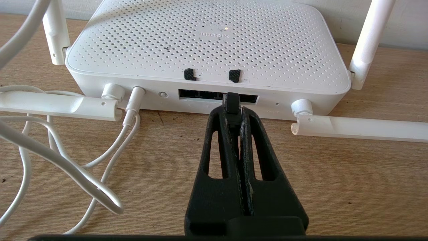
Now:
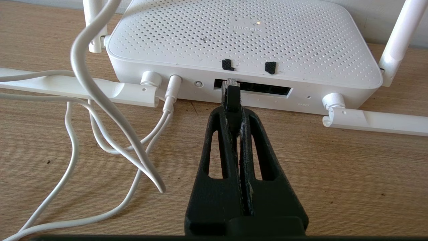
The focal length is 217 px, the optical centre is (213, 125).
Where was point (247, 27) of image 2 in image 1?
[214, 33]
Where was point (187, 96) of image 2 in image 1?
[153, 106]
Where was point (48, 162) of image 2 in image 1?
[3, 180]
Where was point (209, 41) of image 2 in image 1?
[172, 50]
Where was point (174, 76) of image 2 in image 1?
[136, 88]
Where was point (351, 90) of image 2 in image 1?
[318, 96]
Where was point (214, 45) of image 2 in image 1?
[178, 54]
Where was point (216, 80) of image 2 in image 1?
[180, 90]
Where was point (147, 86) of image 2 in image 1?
[107, 100]
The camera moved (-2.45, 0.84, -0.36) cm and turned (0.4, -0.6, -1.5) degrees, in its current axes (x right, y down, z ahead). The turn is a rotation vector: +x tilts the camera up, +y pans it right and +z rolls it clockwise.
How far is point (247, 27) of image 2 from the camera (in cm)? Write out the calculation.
Match in image 1: (214, 33)
Lens distortion: small
Corrected for the turn = (214, 33) rotated by (-0.4, 0.6, 1.5) degrees = (219, 35)
Disparity in x = 219 - 247 = -28 px
Pixels from centre = 219 - 213 = 6 px
Depth = (focal length * move right - pixels from centre * move ahead) / disparity = (217 * (-2.45) - 6 * (-0.36)) / (-28) = (-531.65 - (-2.16)) / (-28) = -529.49 / (-28) = 18.9 cm
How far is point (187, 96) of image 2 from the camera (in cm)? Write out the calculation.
Match in image 1: (153, 106)
Lens distortion: small
Corrected for the turn = (153, 106) rotated by (-0.4, 0.6, 1.5) degrees = (156, 106)
Disparity in x = 156 - 187 = -31 px
Pixels from centre = 156 - 213 = -57 px
Depth = (focal length * move right - pixels from centre * move ahead) / disparity = (217 * (-2.45) - (-57) * (-0.36)) / (-31) = (-531.65 - 20.52) / (-31) = -552.17 / (-31) = 17.8 cm
